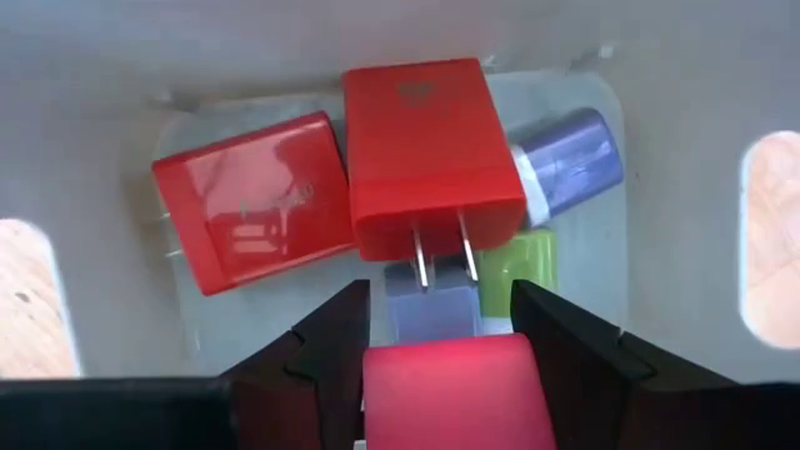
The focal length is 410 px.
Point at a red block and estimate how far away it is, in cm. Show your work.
Location: (254, 189)
Edge pixels: (237, 136), (282, 270)
Span in pixels = sqrt((282 - 237)^2 + (270 - 136)^2) = 141 px
True span: about 4.7 cm
Distance from the camera = focal length * true span / span in pixels = 410 * 4.7 / 141 = 13.7 cm
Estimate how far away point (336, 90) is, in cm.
15.2
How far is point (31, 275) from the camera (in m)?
0.156
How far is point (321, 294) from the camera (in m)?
0.165
